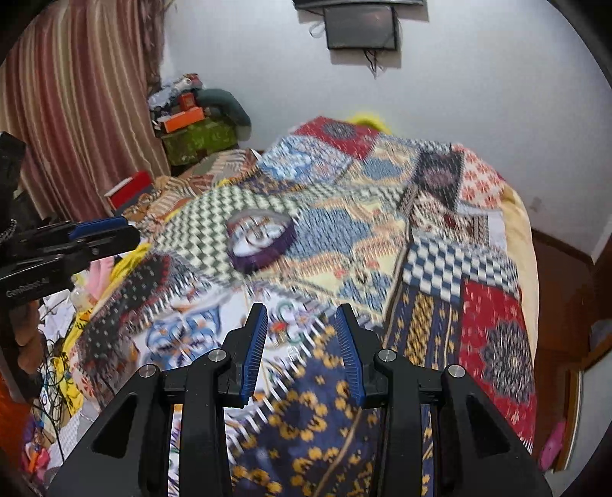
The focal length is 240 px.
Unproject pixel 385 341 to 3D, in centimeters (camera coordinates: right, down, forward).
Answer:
(8.1, 8.3, 19.8)

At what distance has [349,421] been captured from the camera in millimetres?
138

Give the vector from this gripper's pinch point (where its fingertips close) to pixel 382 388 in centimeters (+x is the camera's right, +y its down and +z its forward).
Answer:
(2.6, 0.7, -6.6)

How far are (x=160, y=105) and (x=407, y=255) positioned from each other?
1.98 m

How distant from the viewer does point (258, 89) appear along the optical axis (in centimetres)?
137.6

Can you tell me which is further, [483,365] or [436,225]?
[436,225]

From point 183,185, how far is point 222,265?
824mm

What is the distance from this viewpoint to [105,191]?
1.29 metres

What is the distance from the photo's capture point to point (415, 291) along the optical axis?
0.816ft

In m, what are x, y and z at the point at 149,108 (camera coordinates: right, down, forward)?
(-1.178, -1.141, 1.336)

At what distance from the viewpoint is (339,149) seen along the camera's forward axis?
2.067 feet

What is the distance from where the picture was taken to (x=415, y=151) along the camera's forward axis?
0.62m

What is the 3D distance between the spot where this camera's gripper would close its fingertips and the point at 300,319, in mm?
95

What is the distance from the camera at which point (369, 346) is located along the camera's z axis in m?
0.08

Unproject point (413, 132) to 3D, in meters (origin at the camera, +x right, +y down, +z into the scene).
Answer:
(0.683, -0.714, 1.151)

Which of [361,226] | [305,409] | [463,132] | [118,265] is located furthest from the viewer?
[463,132]

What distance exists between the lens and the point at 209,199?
1.372 feet

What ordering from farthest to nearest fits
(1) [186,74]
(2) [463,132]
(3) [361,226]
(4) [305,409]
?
(1) [186,74], (2) [463,132], (3) [361,226], (4) [305,409]

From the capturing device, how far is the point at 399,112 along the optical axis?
1.11 meters

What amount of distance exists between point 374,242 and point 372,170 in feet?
1.31

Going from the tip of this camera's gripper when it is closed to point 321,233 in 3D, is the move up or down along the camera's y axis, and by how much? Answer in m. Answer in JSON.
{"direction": "up", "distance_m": 0.064}

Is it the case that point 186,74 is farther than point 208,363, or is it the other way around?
point 186,74

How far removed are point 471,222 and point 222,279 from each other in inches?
21.14

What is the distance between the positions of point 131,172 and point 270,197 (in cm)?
172.0

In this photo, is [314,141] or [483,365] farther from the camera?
[314,141]

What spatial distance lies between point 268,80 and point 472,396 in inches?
69.77

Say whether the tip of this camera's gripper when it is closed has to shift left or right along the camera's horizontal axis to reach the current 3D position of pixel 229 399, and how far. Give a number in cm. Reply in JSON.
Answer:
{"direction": "left", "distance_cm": 2.2}
